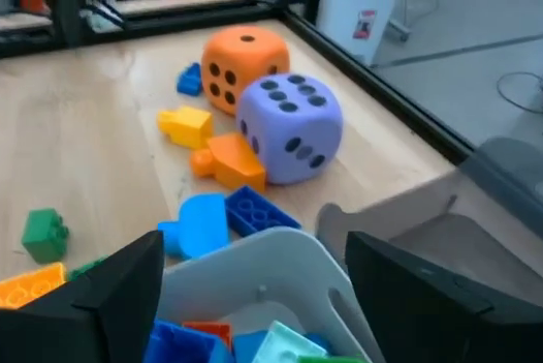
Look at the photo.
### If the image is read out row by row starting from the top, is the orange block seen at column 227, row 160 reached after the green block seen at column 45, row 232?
No.

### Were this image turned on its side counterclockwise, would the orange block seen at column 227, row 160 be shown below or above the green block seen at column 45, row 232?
Above.

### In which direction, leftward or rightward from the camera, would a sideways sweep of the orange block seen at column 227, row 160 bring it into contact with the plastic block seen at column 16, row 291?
Leftward.

